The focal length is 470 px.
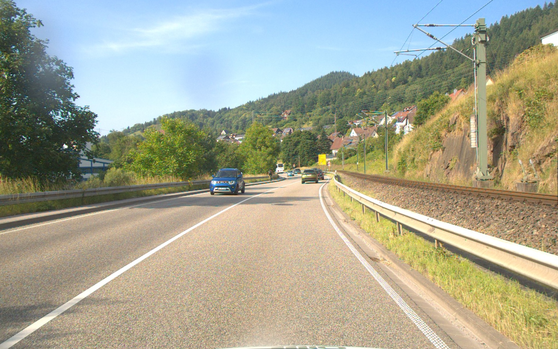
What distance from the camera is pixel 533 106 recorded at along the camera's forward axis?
20071 mm

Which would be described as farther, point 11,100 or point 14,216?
point 11,100

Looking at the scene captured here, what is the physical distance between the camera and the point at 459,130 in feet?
94.9

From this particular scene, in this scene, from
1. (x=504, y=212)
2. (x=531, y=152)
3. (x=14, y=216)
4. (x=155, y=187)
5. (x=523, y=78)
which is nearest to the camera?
(x=504, y=212)

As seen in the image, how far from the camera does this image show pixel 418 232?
10.0 m

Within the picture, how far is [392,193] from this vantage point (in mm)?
18770

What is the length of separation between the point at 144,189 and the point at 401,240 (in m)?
19.7

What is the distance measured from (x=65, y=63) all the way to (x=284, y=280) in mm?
16059

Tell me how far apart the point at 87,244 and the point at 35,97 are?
35.0 feet

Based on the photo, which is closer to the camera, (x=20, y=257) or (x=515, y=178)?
(x=20, y=257)

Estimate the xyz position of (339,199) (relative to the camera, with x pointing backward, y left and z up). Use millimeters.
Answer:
(-20451, -2428, -1170)

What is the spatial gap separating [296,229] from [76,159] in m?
14.2

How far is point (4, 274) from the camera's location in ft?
21.0

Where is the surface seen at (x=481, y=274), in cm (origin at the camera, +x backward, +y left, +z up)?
(-595, -251, -125)

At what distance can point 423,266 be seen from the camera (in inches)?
277

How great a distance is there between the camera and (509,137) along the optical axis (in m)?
21.4

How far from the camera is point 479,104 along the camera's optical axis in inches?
891

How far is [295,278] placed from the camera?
6.58m

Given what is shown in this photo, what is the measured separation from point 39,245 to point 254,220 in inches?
235

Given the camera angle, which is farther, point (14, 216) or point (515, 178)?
point (515, 178)

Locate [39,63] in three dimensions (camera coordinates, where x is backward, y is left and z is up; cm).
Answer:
(-1738, 902, 382)

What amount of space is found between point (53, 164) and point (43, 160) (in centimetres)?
139

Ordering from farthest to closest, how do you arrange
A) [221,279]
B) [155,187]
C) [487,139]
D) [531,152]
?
[155,187] > [487,139] > [531,152] > [221,279]
